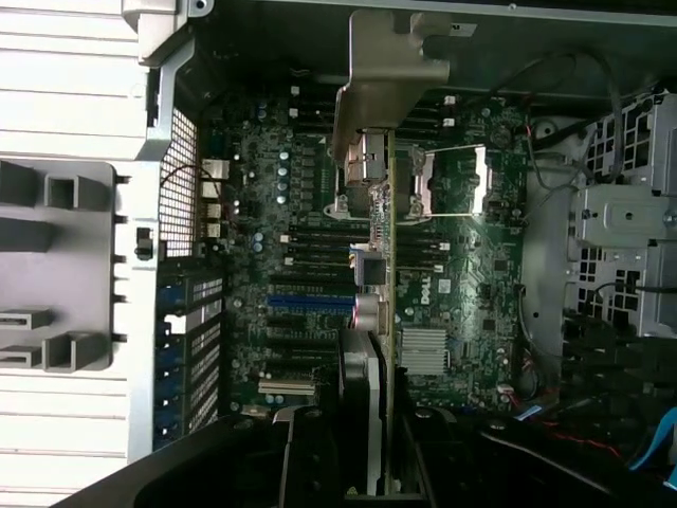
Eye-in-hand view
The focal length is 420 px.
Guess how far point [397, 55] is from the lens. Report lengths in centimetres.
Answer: Approximately 10.5 cm.
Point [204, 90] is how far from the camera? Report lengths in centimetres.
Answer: Approximately 32.1 cm.
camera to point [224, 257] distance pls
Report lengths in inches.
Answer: Approximately 15.6 in.
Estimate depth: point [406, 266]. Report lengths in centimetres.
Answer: Approximately 39.9 cm.
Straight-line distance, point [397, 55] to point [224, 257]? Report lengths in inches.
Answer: Approximately 12.6 in.
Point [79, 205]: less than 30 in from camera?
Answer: Yes.
